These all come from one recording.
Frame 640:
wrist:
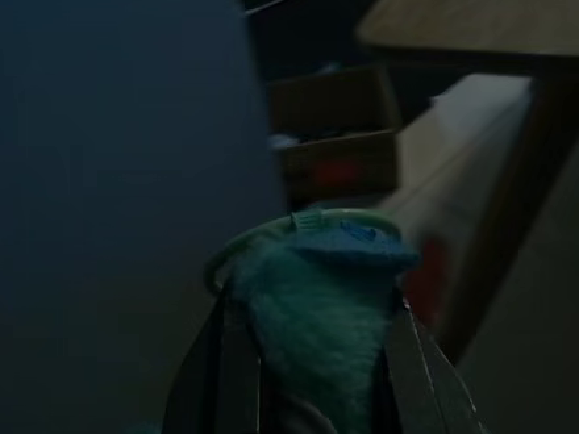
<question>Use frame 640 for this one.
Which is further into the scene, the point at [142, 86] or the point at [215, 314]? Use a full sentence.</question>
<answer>Between the point at [215, 314] and the point at [142, 86], the one that lies farther from the camera is the point at [142, 86].</answer>
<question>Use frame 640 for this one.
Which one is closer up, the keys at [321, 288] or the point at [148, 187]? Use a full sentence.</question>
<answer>In the depth comparison of the keys at [321, 288] and the point at [148, 187], the closer one is the keys at [321, 288].</answer>
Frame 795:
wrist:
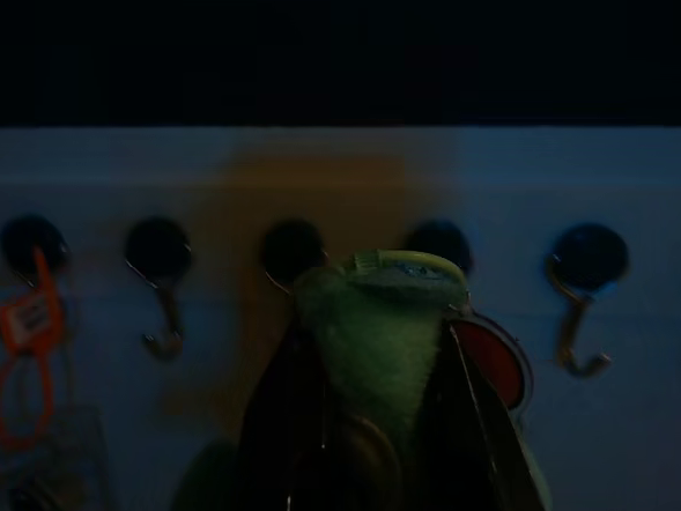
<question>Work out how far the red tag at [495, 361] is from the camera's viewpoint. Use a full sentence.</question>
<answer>The range from the camera to the red tag at [495, 361] is 13.7 cm.</answer>
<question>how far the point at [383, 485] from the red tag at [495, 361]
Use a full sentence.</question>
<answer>Between the point at [383, 485] and the red tag at [495, 361], the distance is 7.4 cm.</answer>
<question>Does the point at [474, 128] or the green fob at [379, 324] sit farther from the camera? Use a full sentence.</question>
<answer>Measured from the camera, the farther of the point at [474, 128] and the green fob at [379, 324] is the point at [474, 128].</answer>
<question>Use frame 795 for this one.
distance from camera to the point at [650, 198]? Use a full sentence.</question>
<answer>The point at [650, 198] appears at a camera distance of 12.8 cm.</answer>
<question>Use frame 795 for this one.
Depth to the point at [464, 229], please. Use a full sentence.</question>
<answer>The distance from the camera to the point at [464, 229] is 13.3 cm.</answer>
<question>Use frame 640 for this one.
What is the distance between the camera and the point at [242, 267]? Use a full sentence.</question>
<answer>The image puts the point at [242, 267] at a depth of 9.0 cm.</answer>
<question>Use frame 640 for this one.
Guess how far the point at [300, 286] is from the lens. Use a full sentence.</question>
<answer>The z-distance from the camera to the point at [300, 286] is 8.5 cm.</answer>
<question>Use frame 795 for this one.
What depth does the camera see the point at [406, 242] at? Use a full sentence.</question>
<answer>The point at [406, 242] has a depth from the camera of 13.3 cm.</answer>
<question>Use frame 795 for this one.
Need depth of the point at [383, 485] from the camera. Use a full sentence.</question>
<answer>The distance between the lens and the point at [383, 485] is 7.4 cm.</answer>
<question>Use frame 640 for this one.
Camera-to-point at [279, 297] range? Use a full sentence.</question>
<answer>The camera sees the point at [279, 297] at a depth of 8.4 cm.</answer>
